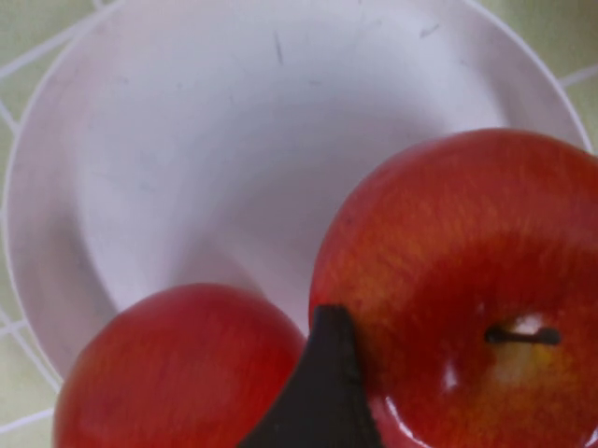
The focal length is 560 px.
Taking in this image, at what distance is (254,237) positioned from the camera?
0.200 metres

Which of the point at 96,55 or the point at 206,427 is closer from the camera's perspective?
the point at 206,427

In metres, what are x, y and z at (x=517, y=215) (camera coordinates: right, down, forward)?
(0.040, -0.003, 0.101)

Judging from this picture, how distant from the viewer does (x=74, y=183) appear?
0.647 ft

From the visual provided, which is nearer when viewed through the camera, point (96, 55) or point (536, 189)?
point (536, 189)

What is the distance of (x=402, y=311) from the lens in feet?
0.334

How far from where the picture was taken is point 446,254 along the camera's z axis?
10.2cm

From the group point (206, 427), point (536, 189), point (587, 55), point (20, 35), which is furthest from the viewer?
point (20, 35)

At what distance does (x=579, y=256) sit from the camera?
10.0 centimetres

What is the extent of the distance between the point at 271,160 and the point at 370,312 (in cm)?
9.6

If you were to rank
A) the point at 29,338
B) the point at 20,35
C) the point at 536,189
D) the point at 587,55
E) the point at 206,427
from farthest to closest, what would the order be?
the point at 29,338 → the point at 20,35 → the point at 587,55 → the point at 206,427 → the point at 536,189

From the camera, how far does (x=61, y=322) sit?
20.6 centimetres

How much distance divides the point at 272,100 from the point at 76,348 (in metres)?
0.116

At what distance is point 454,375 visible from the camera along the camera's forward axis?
4.10 inches

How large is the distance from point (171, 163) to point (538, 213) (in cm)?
12.8

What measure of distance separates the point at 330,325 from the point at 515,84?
0.338 feet

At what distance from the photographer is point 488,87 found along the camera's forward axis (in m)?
0.169

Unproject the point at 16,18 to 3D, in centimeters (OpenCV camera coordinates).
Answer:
(-9.2, -7.0, 18.6)

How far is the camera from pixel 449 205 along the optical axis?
0.341 ft

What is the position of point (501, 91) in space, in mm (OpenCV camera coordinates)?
(60, -41, 167)

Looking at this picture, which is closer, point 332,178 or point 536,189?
point 536,189

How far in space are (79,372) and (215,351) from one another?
39 millimetres

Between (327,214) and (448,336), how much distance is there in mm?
95
